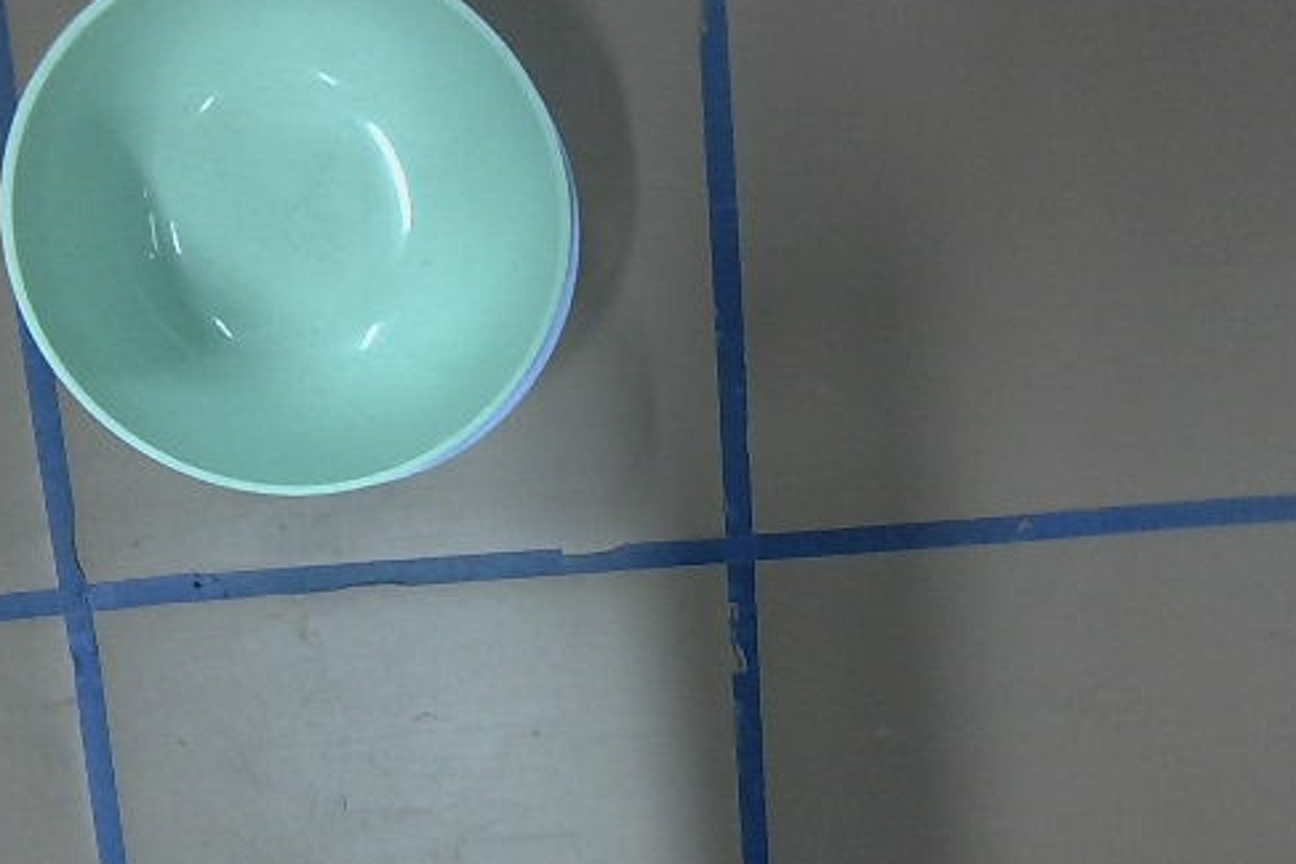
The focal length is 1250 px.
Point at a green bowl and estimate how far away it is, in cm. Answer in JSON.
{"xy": [292, 206], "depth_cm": 41.2}
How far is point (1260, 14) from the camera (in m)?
0.414
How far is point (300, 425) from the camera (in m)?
0.393
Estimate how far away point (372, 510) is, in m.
0.450
